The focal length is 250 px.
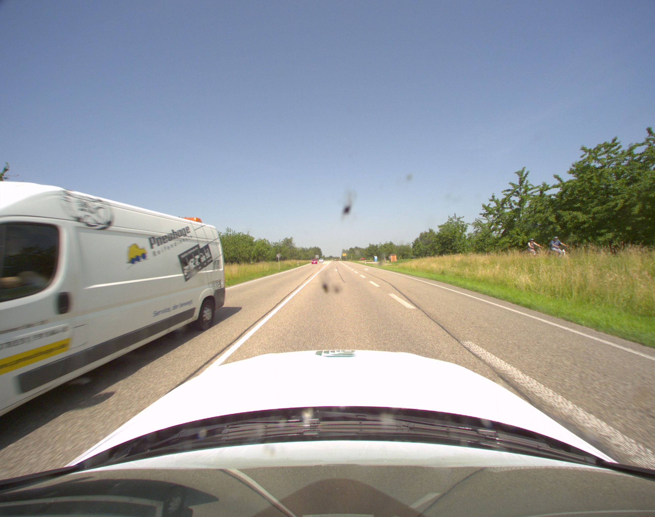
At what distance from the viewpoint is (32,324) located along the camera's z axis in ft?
8.12

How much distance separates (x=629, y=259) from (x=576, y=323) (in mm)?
5545

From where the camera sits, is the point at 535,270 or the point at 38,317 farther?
the point at 535,270

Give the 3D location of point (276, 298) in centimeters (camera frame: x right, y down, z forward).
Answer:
(-228, 168, 1008)

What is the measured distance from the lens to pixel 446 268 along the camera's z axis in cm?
1923

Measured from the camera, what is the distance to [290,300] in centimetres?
960

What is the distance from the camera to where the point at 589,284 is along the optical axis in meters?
7.54

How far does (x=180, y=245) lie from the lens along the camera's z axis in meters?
4.68

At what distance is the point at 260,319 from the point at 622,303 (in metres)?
9.62

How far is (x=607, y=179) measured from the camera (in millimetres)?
15857

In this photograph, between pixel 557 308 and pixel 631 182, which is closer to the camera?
pixel 557 308

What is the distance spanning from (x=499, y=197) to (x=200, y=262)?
25944 mm

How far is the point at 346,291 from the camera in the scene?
1131 cm

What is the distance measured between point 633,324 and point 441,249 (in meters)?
39.2

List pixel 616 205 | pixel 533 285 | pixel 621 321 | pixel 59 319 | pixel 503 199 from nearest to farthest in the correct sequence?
pixel 59 319 → pixel 621 321 → pixel 533 285 → pixel 616 205 → pixel 503 199

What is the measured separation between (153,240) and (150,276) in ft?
1.94

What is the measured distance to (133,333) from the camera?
135 inches

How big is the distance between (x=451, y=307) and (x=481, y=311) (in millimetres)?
792

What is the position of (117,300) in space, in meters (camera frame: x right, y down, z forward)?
(-2.80, 0.55, 3.20)

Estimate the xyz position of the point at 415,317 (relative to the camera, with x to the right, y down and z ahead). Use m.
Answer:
(2.13, 1.51, 6.25)

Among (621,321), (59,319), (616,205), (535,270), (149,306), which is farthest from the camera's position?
(616,205)

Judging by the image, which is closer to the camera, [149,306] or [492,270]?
[149,306]

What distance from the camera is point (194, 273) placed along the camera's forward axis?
5.04m
